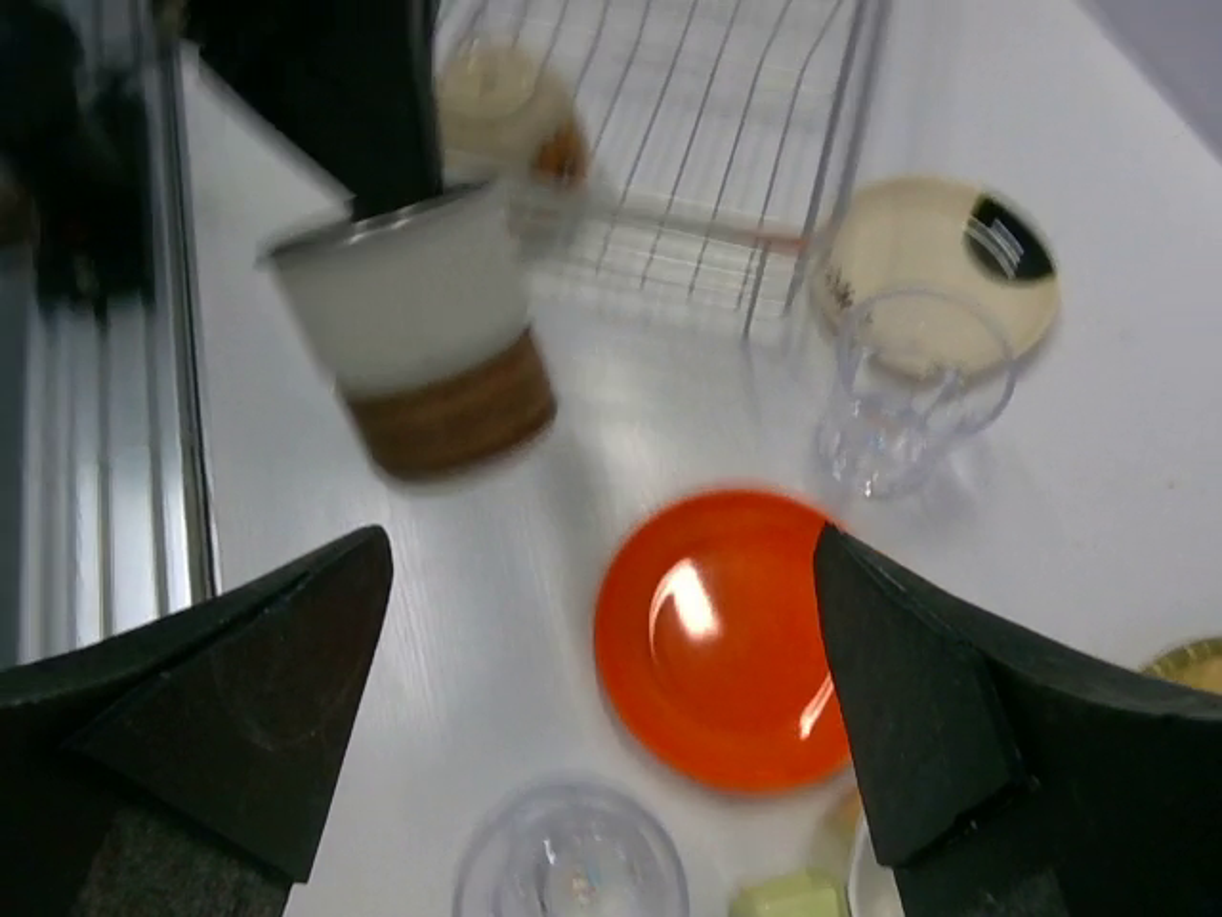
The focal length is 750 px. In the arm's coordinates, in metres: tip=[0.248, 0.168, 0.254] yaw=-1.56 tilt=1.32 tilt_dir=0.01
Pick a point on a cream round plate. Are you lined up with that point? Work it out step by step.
Cream round plate: pixel (936, 234)
Where the gripper would land, going straight down: (624, 702)
Gap right in the picture ≈ 0.202 m
Gap up in the picture ≈ 0.294 m
Picture right, in the arm's axes = (cos(yaw), sin(yaw)) = (cos(-1.56), sin(-1.56)) = (0.011, -1.000)
Picture up, in the arm's axes = (-sin(yaw), cos(yaw)) = (1.000, 0.011)
Move = gap right · picture right + gap up · picture up = 0.202 · (0.011, -1.000) + 0.294 · (1.000, 0.011) = (0.296, -0.199) m
New position = tip + move = (0.248, 0.168) + (0.296, -0.199) = (0.544, -0.031) m
Length of the move = √(0.296² + (-0.199)²) = 0.357 m
Lined up (within 0.02 m)? 0.357 ≥ 0.02, so no
